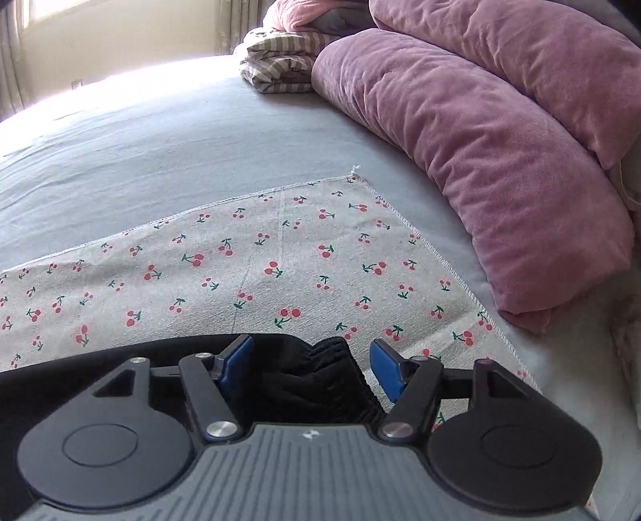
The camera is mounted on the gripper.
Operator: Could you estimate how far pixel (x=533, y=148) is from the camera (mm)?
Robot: 176 mm.
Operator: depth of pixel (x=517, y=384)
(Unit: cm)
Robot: 7 cm.
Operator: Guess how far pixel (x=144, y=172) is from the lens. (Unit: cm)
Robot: 29 cm.
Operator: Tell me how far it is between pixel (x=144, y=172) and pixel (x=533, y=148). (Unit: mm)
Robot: 388 mm.
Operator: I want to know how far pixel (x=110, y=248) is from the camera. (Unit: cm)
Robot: 21 cm.
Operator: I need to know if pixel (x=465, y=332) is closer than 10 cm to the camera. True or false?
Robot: False.
